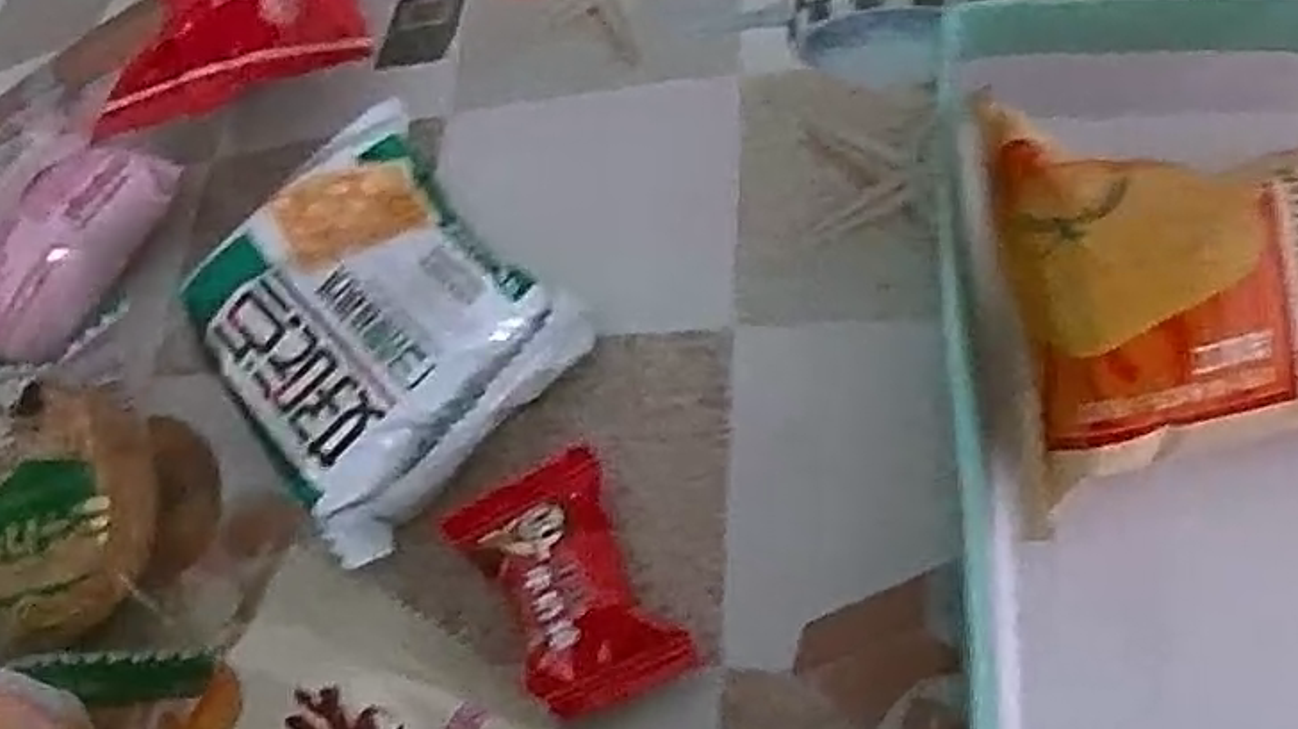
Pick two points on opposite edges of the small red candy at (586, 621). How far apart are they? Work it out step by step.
True span ≈ 4.1 cm
Edge pixels: (514, 482), (628, 700)
Apparent span = √((628 − 514)² + (700 − 482)²) = 246 px
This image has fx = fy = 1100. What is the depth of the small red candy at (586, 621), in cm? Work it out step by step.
Depth = focal length × true span ÷ apparent span = 1100 × 4.1 ÷ 246 = 18.3 cm
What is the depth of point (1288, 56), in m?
0.170
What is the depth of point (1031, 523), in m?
0.160
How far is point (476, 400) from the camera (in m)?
0.181
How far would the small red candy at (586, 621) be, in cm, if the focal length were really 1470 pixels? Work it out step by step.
Depth = focal length × true span ÷ apparent span = 1470 × 4.1 ÷ 246 = 24.5 cm
